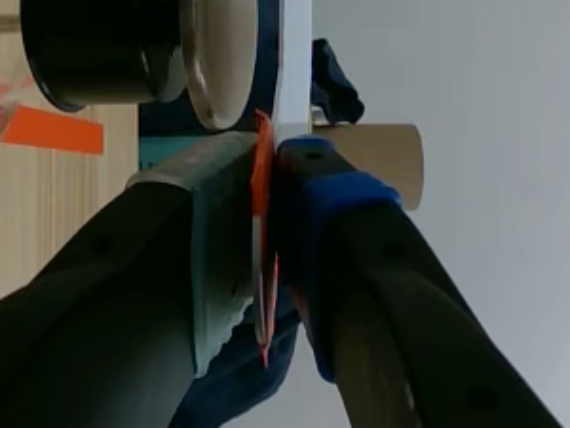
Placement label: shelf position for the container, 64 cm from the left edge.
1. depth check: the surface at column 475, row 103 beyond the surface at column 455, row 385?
yep
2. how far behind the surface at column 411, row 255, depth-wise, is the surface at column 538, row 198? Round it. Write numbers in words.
one hundred fourteen centimetres
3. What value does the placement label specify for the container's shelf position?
The placement label specifies a value of 64 cm.
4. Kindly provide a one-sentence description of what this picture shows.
The picture shows a close view of two dark gripper jaws around a thin orange-red item, with a dark, shiny cylindrical container, a tan cylinder and dark fabric-like material nearby, against a plain grey area on the right.
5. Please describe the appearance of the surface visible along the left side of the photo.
The surface on the left is light brown and resembles wood with fine grain lines.
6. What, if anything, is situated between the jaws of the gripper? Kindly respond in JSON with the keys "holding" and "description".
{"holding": true, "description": "a thin, flat item with orange-red edges"}
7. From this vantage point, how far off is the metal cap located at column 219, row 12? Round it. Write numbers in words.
fifteen centimetres
